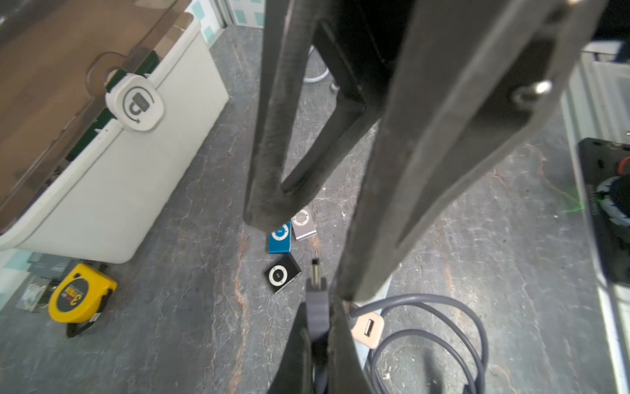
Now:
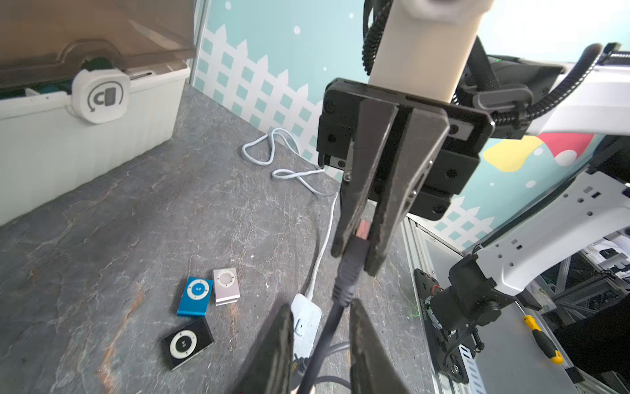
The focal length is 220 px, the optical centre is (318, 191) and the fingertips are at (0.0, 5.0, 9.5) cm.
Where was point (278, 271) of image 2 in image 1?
[353, 197]
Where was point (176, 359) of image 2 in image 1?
[275, 286]
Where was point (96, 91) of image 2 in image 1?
[127, 105]
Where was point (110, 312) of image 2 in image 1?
[229, 257]
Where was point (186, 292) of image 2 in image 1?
[271, 235]
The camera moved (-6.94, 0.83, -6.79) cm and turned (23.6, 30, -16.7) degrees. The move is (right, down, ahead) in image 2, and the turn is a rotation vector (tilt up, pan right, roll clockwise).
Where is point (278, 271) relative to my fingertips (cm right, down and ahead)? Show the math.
Same point in image 1: (353, 197)
Lens distortion: small
With the camera's turn undone = (353, 197) rotated by (-23.6, -30, 16.7) degrees = (211, 292)
Parallax in x = 211 - 278 = -67 px
Pixels from centre = 211 - 318 = -107 px
Depth = (focal length × move right - pixels from centre × move ahead) / parallax = (220 × (-6.94) - (-107) × (-6.79)) / (-67) = (-1526.8 - 726.53) / (-67) = -2253.33 / (-67) = 33.6 cm
Right of the camera ≈ -6.1 cm
Down from the camera ≈ 11.6 cm
From the fingertips = (right, down, depth) - fingertips = (-6.1, 11.6, 33.6) - (0.0, 5.0, 9.5) = (-6.1, 6.6, 24.1) cm
Between the fingers? no
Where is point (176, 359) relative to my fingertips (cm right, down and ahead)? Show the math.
Same point in image 1: (275, 286)
Lens distortion: small
With the camera's turn undone = (275, 286) rotated by (-23.6, -30, 16.7) degrees = (-13, 454)
Parallax in x = -13 - 176 = -189 px
Pixels from centre = -13 - 318 = -331 px
Depth = (focal length × move right - pixels from centre × move ahead) / parallax = (220 × (-6.94) - (-331) × (-6.79)) / (-189) = (-1526.8 - 2247.49) / (-189) = -3774.29 / (-189) = 20.0 cm
Right of the camera ≈ -12.9 cm
Down from the camera ≈ 14.3 cm
From the fingertips = (right, down, depth) - fingertips = (-12.9, 14.3, 20.0) - (0.0, 5.0, 9.5) = (-12.9, 9.3, 10.5) cm
Between the fingers? no
